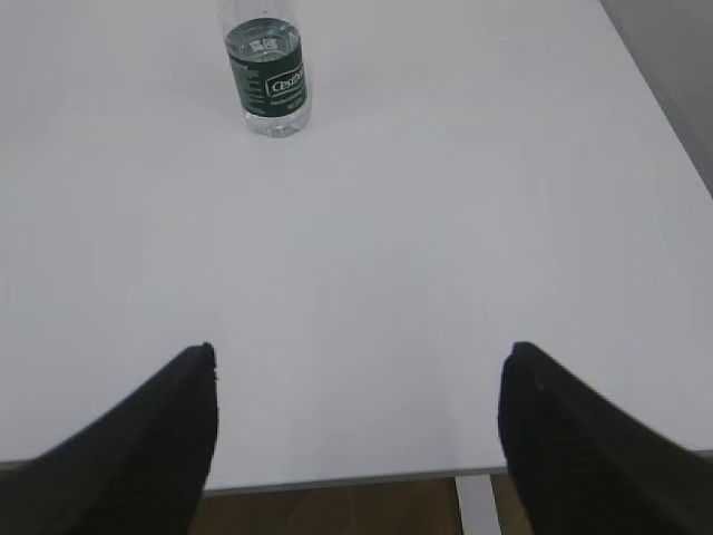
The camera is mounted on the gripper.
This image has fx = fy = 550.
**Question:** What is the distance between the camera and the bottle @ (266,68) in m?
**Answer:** 0.418 m.

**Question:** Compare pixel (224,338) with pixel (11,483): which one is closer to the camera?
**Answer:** Pixel (11,483).

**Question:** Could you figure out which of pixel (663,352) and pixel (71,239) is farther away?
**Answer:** Pixel (71,239).

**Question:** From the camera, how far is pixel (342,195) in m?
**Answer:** 0.433 m.

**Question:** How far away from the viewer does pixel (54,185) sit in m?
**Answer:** 0.458 m.

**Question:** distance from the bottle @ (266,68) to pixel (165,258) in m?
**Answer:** 0.162 m.

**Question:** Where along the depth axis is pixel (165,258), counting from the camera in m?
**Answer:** 0.408 m.

